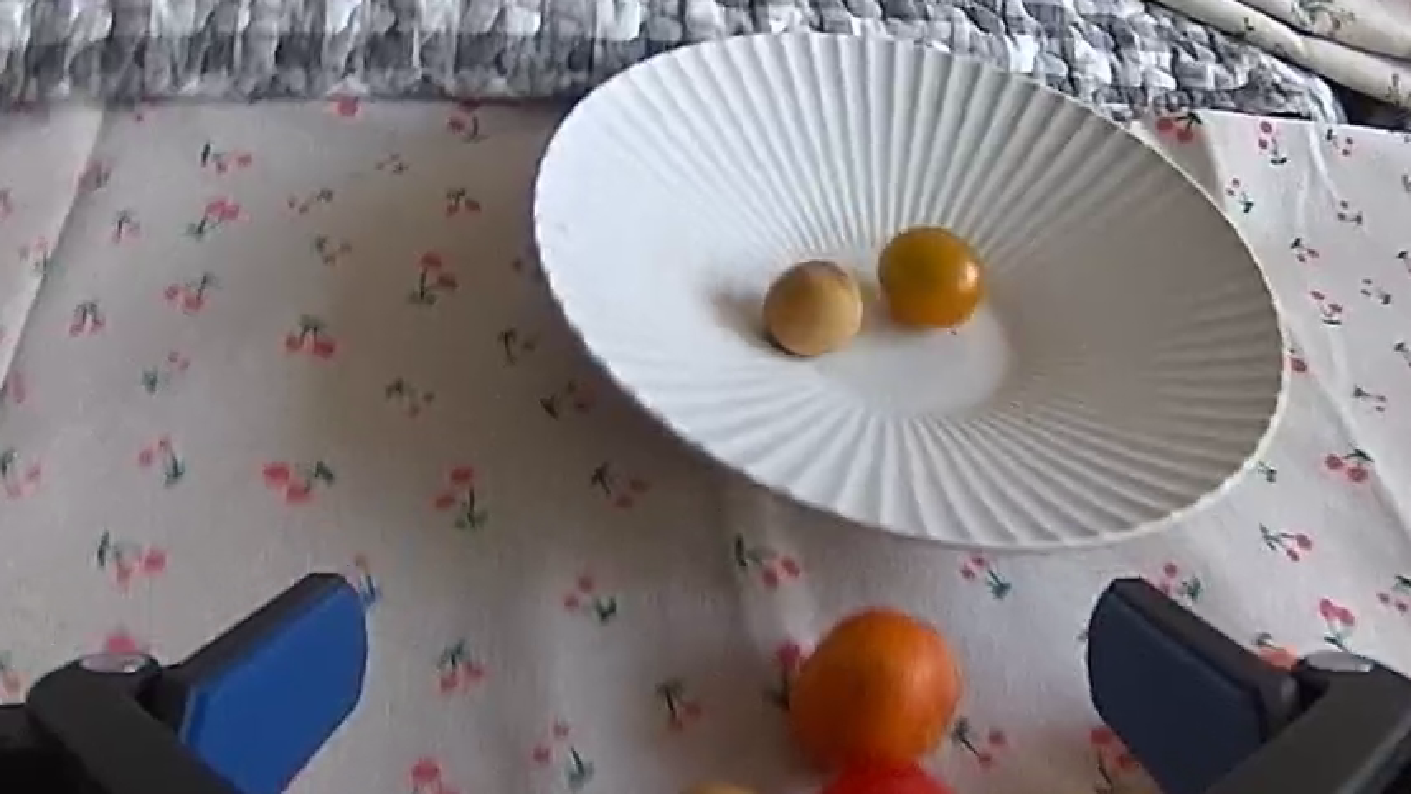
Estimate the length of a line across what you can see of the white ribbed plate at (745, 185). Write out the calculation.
Physical size ≈ 21.1 cm
Edges: (535, 196), (1283, 382)
Apparent size = √((1283 − 535)² + (382 − 196)²) = 771 px
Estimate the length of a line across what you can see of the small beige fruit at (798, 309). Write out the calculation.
Physical size ≈ 2.9 cm
Edges: (761, 309), (865, 309)
Apparent size = 865 − 761 = 104 px
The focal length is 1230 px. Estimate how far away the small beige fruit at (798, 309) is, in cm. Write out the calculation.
Distance = focal length × physical size / apparent size = 1230 × 2.9 / 104 = 34.3 cm
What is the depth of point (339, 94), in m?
0.398
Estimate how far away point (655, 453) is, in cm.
31.2
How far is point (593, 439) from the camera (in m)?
0.313
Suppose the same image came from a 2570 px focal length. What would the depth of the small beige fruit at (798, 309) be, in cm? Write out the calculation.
Distance = focal length × physical size / apparent size = 2570 × 2.9 / 104 = 71.7 cm
